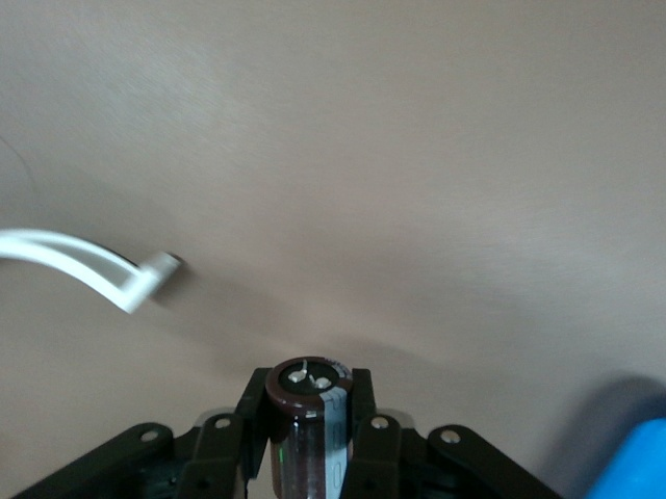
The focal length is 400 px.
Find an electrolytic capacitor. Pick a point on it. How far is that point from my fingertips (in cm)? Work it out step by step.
Where the fingertips would meet: pixel (310, 406), depth ≈ 16.4 cm
Electrolytic capacitor: pixel (308, 416), depth ≈ 12.4 cm
Ahead = object depth - fingertip depth = 12.4 - 16.4 = -4.0 cm
Right of the fingertips ≈ 0.2 cm
Down from the fingertips ≈ -1.2 cm
Distance = sqrt(ahead^2 + right^2 + down^2) = sqrt((-4.0)^2 + 0.2^2 + (-1.2)^2) = 4.2 cm
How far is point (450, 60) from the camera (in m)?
0.19
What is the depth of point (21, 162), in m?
0.19
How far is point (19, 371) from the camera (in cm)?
20.9
